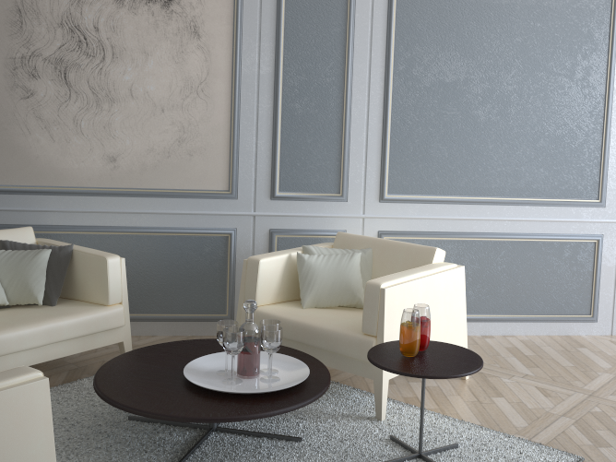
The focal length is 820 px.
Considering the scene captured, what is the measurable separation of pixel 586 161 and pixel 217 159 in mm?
2043

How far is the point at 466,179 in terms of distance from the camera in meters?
4.44

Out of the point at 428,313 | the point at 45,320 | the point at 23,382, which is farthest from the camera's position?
the point at 45,320

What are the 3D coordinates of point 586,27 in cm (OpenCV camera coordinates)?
(153, -112, 436)

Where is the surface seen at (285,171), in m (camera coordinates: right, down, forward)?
(-0.12, -0.31, 4.34)

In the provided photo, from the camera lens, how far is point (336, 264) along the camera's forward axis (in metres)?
3.85

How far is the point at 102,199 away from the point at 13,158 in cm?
49

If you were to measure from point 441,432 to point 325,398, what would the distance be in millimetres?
549

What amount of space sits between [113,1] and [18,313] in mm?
1628

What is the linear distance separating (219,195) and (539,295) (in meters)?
1.88

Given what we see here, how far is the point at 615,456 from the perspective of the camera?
3.08 meters

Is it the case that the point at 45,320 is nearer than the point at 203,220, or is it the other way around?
the point at 45,320

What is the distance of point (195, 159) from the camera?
4.29 metres

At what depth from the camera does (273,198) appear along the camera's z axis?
14.3ft

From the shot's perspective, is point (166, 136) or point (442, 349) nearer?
point (442, 349)

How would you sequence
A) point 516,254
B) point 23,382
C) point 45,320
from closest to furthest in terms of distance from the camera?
point 23,382, point 45,320, point 516,254

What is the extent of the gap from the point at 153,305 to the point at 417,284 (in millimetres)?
1578

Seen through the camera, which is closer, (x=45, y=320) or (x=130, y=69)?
(x=45, y=320)

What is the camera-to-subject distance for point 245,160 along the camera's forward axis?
4.31 metres

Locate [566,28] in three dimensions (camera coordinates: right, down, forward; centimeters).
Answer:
(141, -111, 435)

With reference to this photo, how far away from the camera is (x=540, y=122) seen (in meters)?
4.43

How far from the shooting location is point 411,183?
14.5 ft

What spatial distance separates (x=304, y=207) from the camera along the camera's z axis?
4381 millimetres
